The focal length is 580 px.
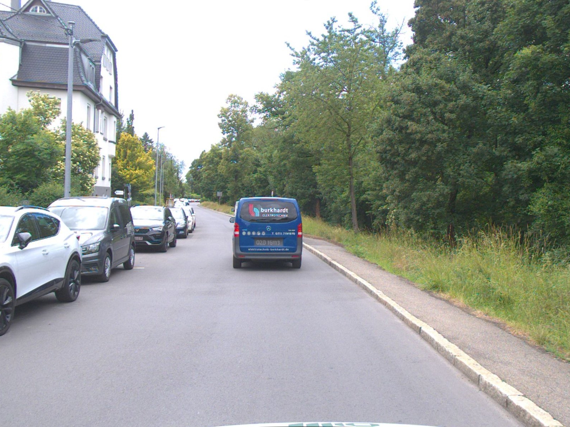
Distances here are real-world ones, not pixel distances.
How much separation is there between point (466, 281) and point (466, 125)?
11316 millimetres

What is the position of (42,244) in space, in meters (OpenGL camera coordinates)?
(-3.48, -0.43, -8.42)

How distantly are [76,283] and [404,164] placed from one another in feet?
45.9

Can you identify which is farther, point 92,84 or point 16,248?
point 92,84

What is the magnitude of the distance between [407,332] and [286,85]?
96.6 feet

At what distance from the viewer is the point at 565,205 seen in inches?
664

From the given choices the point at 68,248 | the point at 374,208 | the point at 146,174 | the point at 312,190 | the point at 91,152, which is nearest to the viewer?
the point at 68,248

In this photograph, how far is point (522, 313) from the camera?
7749mm

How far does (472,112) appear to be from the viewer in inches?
799

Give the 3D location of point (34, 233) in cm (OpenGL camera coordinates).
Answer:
(-347, -26, -808)

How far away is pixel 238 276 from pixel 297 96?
2444cm

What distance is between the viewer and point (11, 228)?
24.5 ft

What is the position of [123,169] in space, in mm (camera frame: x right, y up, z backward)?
(-19731, 5176, -70789)

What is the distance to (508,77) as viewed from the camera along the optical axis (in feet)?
62.0

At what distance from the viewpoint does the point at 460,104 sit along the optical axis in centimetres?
1977

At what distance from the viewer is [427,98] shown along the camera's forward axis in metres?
20.5

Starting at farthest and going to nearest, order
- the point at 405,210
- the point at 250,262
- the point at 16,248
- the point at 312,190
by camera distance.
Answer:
1. the point at 312,190
2. the point at 405,210
3. the point at 250,262
4. the point at 16,248

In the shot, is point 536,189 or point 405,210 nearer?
point 536,189

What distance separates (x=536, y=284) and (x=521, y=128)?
10573mm

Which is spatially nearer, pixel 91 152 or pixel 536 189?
pixel 536 189

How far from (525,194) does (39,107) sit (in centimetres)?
2921

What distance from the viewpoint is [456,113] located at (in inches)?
834

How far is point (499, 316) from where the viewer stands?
7.82m
